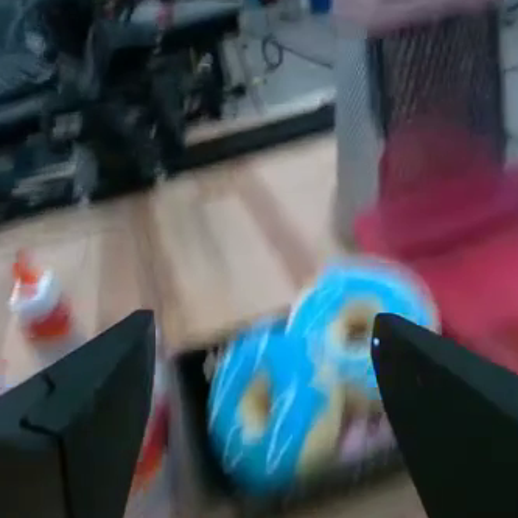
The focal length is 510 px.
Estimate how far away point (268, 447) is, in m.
0.242
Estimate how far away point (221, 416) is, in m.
0.271
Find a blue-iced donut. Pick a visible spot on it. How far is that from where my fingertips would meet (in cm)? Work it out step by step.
Where the fingertips would meet: pixel (266, 332), depth ≈ 10.9 cm
Blue-iced donut: pixel (274, 400), depth ≈ 25.2 cm
Ahead = object depth - fingertip depth = 25.2 - 10.9 = 14.3 cm
Right of the fingertips ≈ 1.8 cm
Down from the fingertips ≈ 5.8 cm
Total distance = √(ahead² + right² + down²) = √(14.3² + 1.8² + 5.8²) = 15.5 cm
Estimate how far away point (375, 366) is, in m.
0.104
